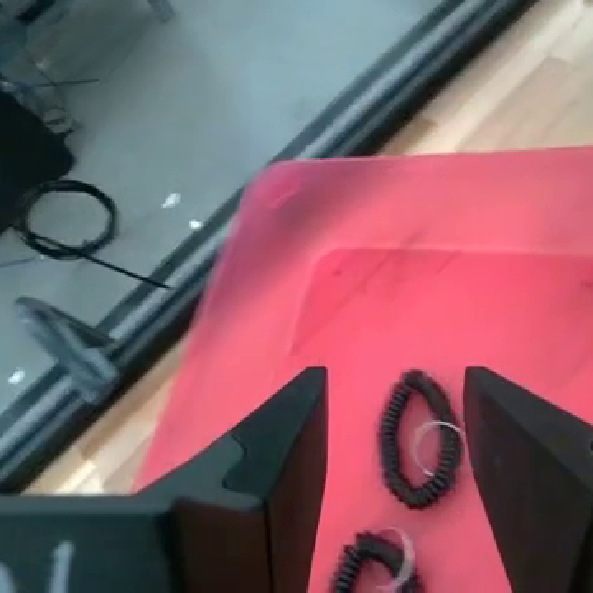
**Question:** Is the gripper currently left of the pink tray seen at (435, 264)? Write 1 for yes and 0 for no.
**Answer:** 1

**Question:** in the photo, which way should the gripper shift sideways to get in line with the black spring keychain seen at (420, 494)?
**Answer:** right

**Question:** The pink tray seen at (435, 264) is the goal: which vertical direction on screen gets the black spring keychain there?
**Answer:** up

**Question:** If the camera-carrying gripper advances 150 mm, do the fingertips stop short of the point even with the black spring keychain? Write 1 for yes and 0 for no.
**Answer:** 0

